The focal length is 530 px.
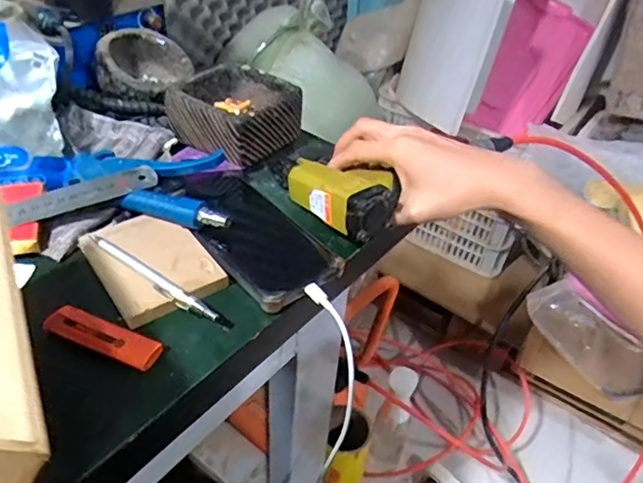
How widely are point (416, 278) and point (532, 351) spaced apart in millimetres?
459

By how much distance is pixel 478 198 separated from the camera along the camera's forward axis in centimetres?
42.5

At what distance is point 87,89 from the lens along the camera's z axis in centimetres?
57.6

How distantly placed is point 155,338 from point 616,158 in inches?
42.31

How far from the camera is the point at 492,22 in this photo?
1.046m

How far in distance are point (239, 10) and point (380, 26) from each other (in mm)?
312

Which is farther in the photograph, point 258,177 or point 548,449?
point 548,449

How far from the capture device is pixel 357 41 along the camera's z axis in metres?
1.187

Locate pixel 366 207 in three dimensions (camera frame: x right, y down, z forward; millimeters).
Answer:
(35, -27, 418)

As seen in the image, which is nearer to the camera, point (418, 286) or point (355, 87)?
point (355, 87)

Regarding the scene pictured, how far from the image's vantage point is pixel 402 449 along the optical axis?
1.119m

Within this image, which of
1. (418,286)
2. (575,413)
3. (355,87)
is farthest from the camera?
(418,286)

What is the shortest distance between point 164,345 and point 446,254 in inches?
44.71

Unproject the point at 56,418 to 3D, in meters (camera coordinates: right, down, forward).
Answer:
(-0.165, 0.110, 0.332)

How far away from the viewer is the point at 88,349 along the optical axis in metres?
0.358

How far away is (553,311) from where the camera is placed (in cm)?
96.2

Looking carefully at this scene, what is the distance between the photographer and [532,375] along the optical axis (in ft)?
3.456

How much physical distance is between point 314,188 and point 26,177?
0.252m

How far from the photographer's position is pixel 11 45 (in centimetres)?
48.6

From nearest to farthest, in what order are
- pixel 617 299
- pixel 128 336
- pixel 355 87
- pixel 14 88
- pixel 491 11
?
pixel 128 336 < pixel 617 299 < pixel 14 88 < pixel 355 87 < pixel 491 11

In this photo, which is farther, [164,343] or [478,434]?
[478,434]

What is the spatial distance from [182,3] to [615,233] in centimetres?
78.4

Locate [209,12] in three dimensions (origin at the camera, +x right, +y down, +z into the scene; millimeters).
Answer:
(-202, -411, 956)
